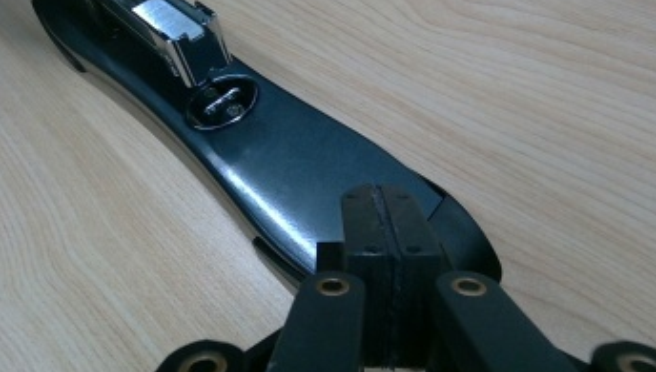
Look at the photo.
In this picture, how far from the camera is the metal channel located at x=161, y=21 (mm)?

The distance from the camera to the metal channel located at x=161, y=21 is 133mm.

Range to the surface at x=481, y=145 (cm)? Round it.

The surface at x=481, y=145 is at a depth of 15cm.

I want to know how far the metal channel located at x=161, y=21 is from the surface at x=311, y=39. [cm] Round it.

From the metal channel located at x=161, y=21 to the surface at x=311, y=39 it is 8cm.

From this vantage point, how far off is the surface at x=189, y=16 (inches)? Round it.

The estimated depth of the surface at x=189, y=16 from the camera is 5in.

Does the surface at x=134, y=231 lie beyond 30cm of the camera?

No

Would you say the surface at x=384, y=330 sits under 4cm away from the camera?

No

